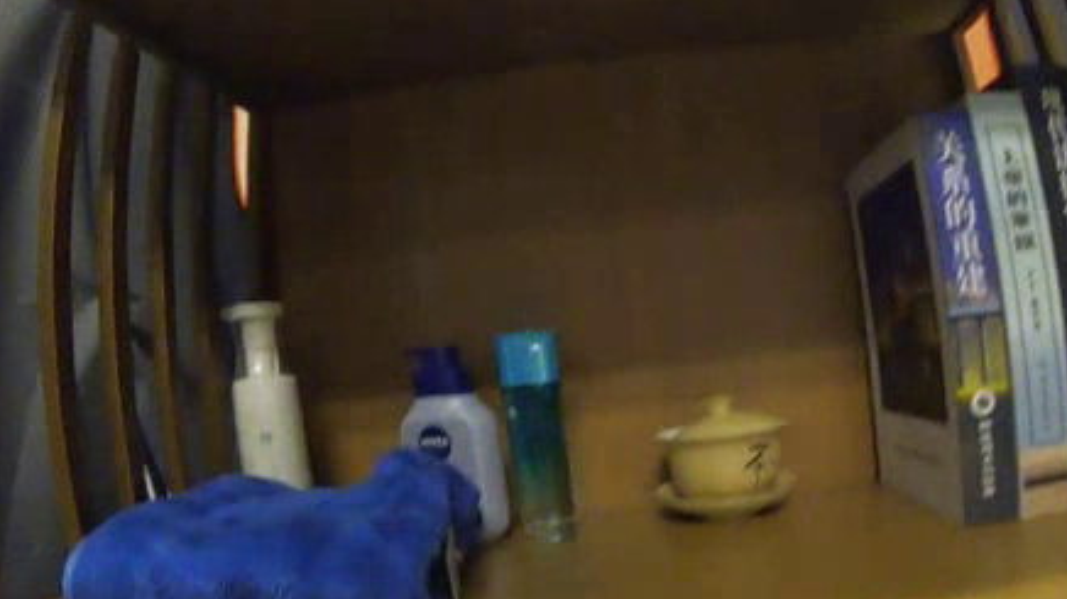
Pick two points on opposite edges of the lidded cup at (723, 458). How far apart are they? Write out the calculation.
True size ~ 7.9 cm
Edge pixels: (659, 458), (781, 458)
Size in the image = 781 - 659 = 122 px
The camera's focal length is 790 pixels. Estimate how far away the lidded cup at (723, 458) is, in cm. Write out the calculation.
Depth = focal length * true size / size in the image = 790 * 7.9 / 122 = 51.2 cm
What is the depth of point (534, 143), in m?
0.577
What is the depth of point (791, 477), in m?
0.514
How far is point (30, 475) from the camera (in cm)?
75.6
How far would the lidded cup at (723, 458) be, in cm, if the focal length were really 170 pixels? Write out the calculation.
Depth = focal length * true size / size in the image = 170 * 7.9 / 122 = 11.0 cm
